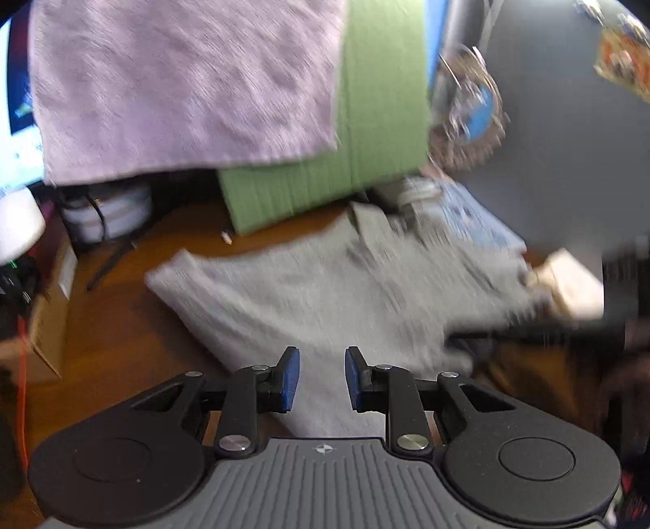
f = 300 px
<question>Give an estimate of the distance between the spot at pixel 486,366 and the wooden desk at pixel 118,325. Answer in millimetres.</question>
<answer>337 mm</answer>
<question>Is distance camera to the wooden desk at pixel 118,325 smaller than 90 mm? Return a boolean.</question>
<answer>False</answer>
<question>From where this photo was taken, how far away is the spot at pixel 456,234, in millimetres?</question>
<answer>386 mm</answer>
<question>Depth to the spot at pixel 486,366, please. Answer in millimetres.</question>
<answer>246 mm</answer>
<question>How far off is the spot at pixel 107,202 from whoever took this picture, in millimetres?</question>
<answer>267 mm</answer>
